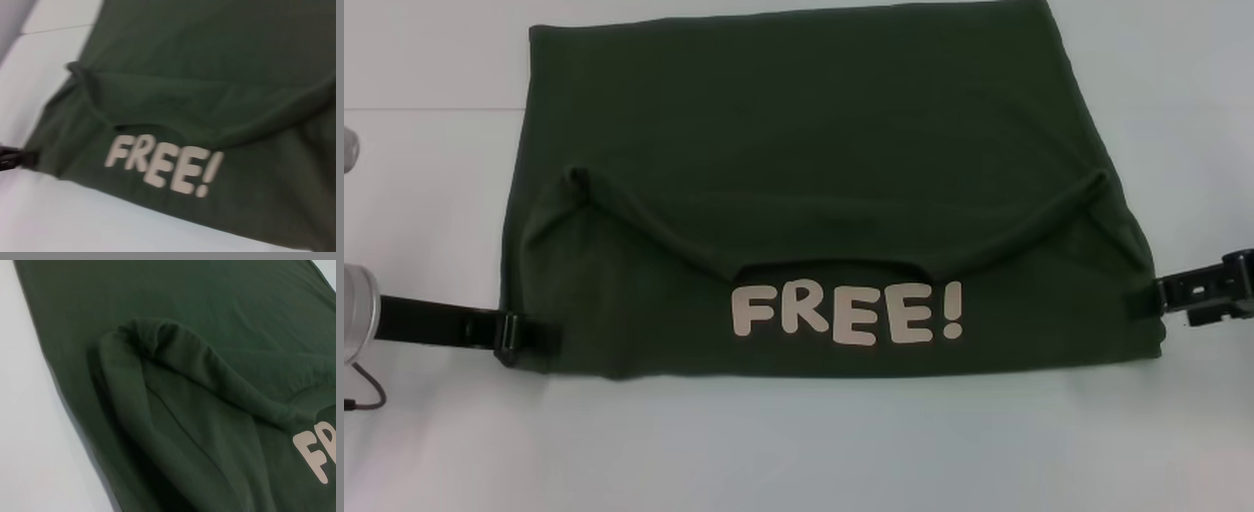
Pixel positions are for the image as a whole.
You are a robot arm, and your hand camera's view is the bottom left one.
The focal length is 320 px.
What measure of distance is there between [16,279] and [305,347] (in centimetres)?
32.6

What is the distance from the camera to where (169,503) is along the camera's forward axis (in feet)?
0.663

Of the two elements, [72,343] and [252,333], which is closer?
[72,343]

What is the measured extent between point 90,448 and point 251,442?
13.2cm

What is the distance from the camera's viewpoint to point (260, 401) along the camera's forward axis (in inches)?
11.39

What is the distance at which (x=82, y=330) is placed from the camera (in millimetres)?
253

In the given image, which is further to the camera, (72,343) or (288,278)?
(288,278)

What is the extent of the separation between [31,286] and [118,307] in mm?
72

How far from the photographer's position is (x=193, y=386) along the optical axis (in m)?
0.273

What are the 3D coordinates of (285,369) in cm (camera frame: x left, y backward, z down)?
(-13.1, -34.7, -2.0)

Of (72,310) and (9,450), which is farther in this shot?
(72,310)

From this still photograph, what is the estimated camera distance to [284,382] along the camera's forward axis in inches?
13.11

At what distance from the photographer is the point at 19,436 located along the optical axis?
188 millimetres

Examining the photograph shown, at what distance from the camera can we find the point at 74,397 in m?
0.217

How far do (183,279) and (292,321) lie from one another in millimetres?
163

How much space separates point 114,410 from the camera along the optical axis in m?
0.224

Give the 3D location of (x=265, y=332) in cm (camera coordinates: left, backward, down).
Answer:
(-11.9, -37.6, -6.5)
